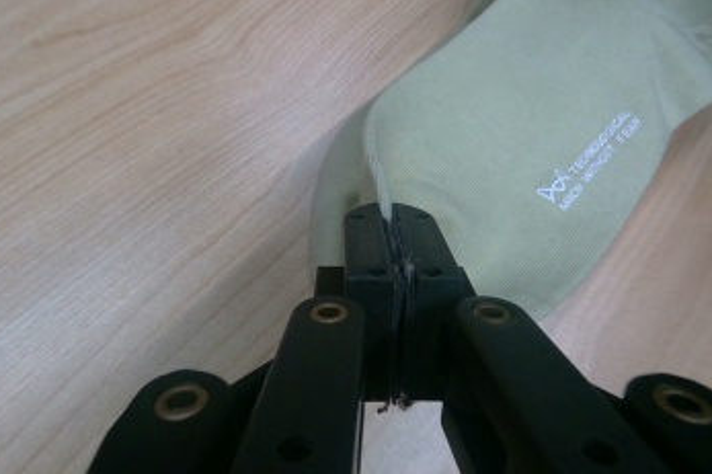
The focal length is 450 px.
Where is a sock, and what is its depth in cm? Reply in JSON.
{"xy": [509, 140], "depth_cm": 15.7}
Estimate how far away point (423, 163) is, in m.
0.150
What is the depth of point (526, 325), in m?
0.069
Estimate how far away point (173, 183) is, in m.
0.151
